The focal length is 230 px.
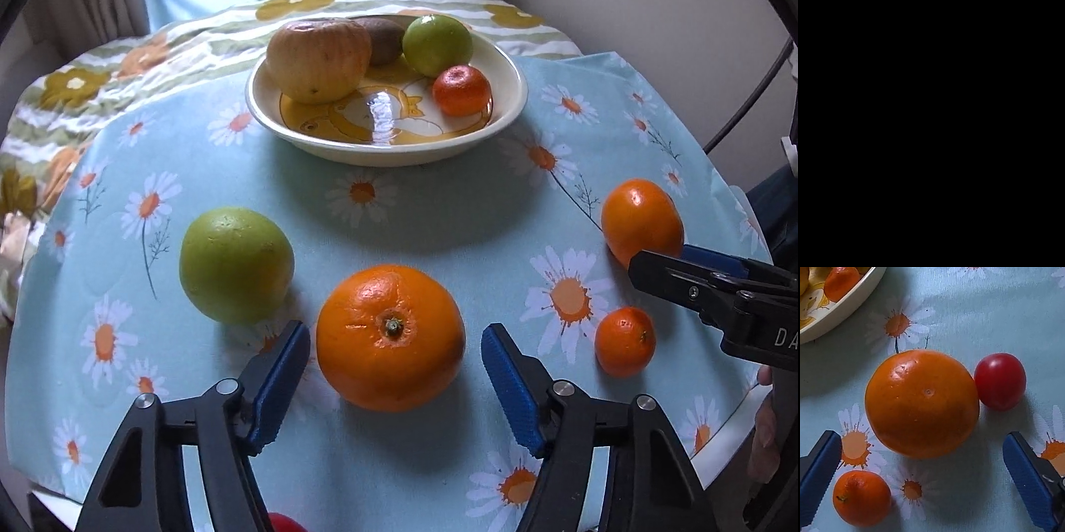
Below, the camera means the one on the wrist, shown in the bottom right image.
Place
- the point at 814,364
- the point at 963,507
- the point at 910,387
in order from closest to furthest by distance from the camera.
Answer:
the point at 910,387, the point at 963,507, the point at 814,364

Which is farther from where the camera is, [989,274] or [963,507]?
[989,274]

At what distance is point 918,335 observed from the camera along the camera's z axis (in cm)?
17.3

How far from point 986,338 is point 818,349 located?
15.3 centimetres

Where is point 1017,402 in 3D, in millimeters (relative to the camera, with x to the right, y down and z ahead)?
(49, 3, 127)

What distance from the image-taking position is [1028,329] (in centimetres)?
15.2

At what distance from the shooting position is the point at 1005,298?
16.4 cm

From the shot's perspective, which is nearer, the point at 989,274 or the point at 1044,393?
the point at 1044,393

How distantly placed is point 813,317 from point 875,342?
88 millimetres

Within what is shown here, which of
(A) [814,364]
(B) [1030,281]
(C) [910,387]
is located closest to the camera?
(C) [910,387]

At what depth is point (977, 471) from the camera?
133 millimetres

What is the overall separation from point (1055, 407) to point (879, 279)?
0.588ft

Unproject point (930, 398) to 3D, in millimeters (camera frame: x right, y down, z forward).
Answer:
(-1, -1, 105)

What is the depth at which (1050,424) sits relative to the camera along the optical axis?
12.9 centimetres

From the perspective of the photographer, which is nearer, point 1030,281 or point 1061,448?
point 1061,448

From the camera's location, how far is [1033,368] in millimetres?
143

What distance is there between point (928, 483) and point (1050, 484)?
8.1 cm

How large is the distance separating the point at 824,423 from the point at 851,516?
3.31 inches

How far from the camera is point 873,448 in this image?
0.504ft

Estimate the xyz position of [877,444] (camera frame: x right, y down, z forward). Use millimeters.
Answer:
(-37, 31, 154)

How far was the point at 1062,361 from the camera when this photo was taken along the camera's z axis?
0.138 m

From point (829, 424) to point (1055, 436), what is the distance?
161 mm

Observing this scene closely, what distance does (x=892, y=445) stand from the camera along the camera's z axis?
115 mm
